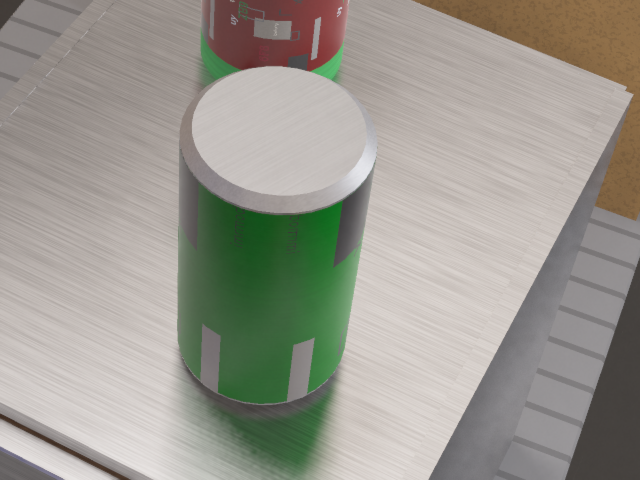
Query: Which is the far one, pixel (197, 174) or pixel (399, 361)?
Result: pixel (399, 361)
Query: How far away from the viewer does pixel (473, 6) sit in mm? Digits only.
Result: 973
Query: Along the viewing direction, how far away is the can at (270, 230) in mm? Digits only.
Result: 481
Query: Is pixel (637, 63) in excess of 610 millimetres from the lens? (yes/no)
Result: Yes.
